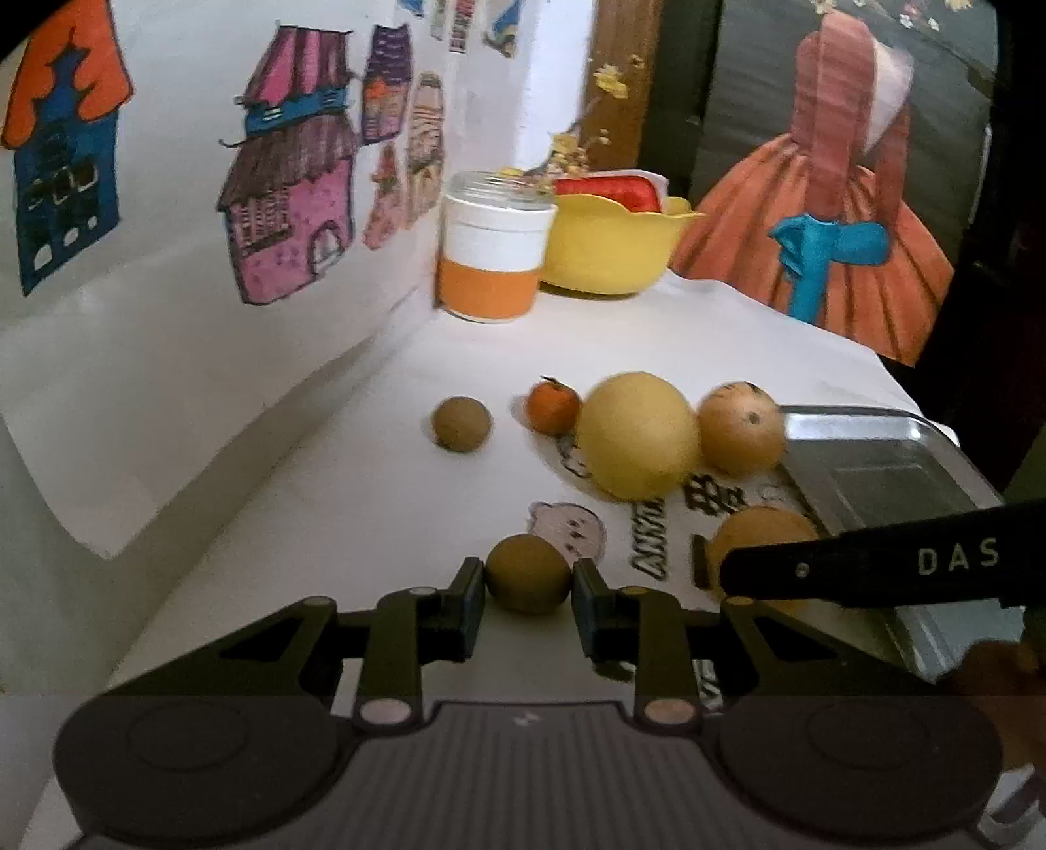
* **camera range to the small brown fruit at column 459, row 420 (cm):** 22
* **the small brown fruit at column 459, row 420 width across (cm):** 3
* **the yellow bowl at column 605, row 249 observed depth (cm):** 39
* **measured distance the small brown fruit at column 459, row 420 to the yellow bowl at column 605, row 249 (cm):** 25
